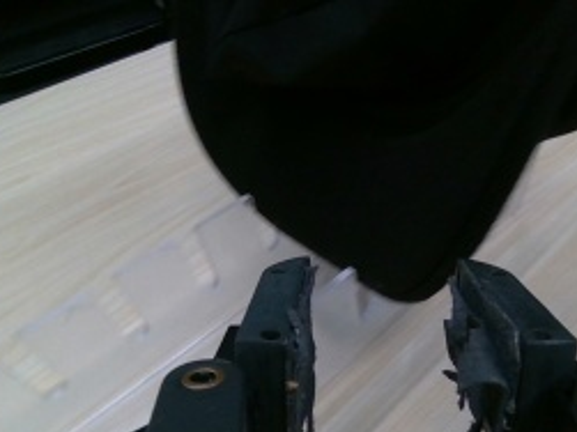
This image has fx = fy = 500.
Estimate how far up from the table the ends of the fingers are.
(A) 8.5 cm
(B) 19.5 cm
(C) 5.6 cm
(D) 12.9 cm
D
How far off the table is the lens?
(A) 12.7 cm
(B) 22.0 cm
B
